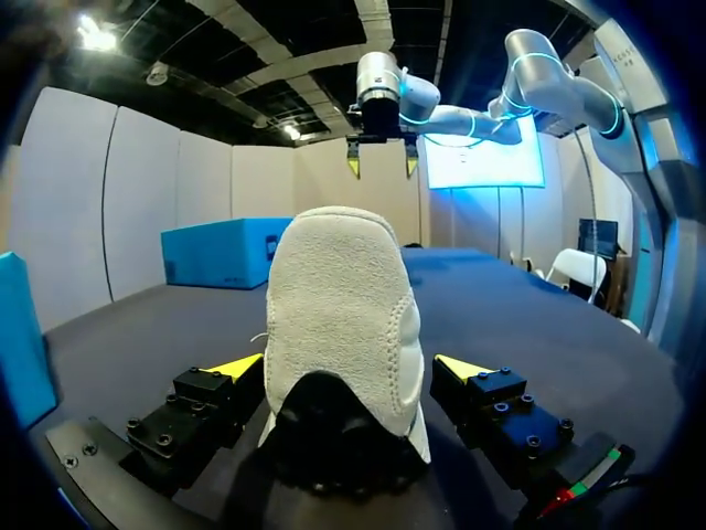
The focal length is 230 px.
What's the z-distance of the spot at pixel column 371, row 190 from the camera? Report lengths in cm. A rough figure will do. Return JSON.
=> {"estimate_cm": 236}
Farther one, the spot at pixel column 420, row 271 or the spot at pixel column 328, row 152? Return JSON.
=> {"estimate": "spot at pixel column 328, row 152"}
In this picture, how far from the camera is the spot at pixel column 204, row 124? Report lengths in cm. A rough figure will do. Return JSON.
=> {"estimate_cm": 329}
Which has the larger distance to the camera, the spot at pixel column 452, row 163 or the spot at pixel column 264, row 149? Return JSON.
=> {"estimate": "spot at pixel column 264, row 149"}
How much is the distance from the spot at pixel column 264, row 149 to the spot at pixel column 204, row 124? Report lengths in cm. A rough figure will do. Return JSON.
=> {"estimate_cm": 253}
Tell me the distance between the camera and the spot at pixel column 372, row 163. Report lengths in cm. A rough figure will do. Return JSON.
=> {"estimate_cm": 230}
